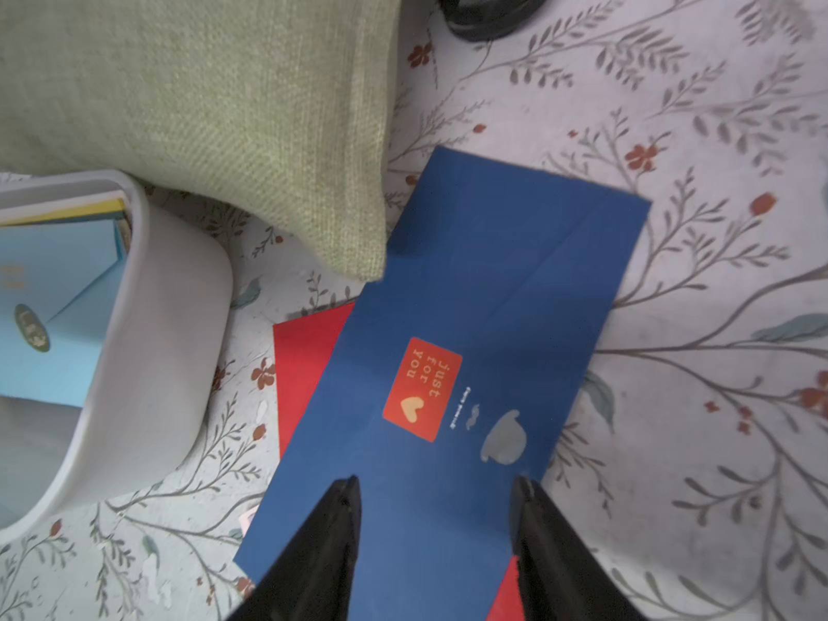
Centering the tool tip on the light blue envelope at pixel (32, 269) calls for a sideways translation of 22 cm left.
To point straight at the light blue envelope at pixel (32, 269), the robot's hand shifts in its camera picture up.
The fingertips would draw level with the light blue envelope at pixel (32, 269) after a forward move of 11 cm.
